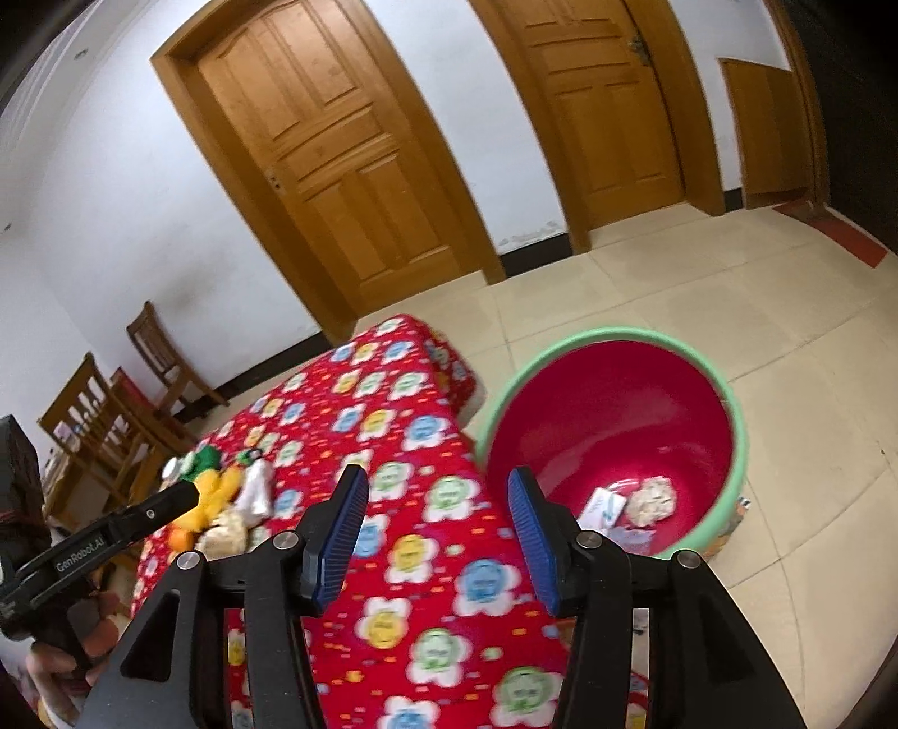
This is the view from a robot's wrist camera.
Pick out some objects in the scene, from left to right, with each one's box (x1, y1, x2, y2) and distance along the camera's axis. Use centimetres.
- wooden chair: [126, 301, 229, 414], 158.4 cm
- orange fruit: [168, 528, 195, 553], 29.5 cm
- green plastic item: [181, 445, 222, 482], 40.8 cm
- cream crumpled item: [195, 508, 248, 561], 26.4 cm
- wooden door: [198, 0, 479, 315], 118.5 cm
- cream crumpled item: [233, 460, 274, 529], 29.1 cm
- green plastic item: [235, 448, 264, 467], 37.2 cm
- green plastic item: [475, 327, 748, 559], 14.9 cm
- red plastic basin: [479, 328, 745, 554], 35.5 cm
- cream crumpled item: [625, 476, 676, 528], 35.9 cm

